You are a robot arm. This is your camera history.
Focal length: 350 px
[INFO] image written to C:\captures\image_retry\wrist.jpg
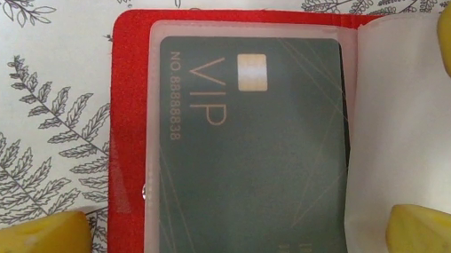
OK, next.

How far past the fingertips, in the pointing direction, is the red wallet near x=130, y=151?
10 mm.
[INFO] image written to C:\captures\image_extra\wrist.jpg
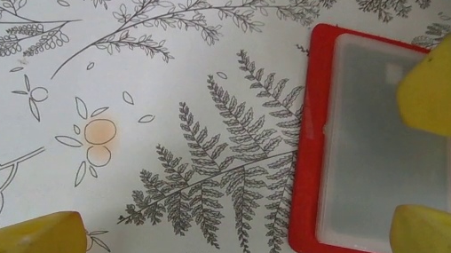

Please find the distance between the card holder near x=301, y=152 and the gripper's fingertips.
66 mm.
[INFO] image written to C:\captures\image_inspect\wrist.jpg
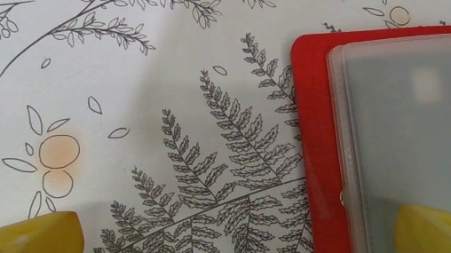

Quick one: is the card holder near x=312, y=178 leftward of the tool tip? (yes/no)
No.
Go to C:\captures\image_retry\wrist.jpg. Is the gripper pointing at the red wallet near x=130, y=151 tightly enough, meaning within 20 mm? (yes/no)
No.
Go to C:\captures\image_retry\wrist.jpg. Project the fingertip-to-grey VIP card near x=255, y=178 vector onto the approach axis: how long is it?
6 mm.
